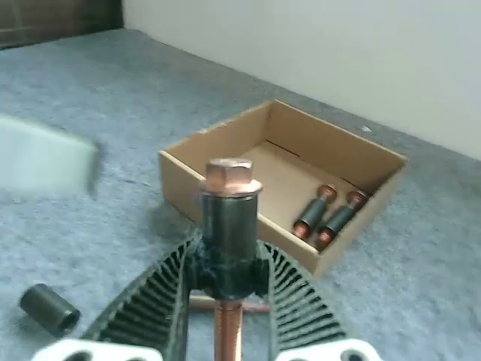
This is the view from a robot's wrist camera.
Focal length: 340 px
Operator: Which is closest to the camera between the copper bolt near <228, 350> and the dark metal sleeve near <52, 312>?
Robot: copper bolt
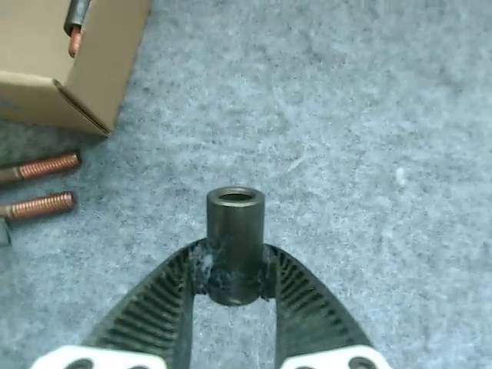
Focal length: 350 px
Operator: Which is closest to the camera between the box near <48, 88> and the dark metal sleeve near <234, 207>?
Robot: dark metal sleeve
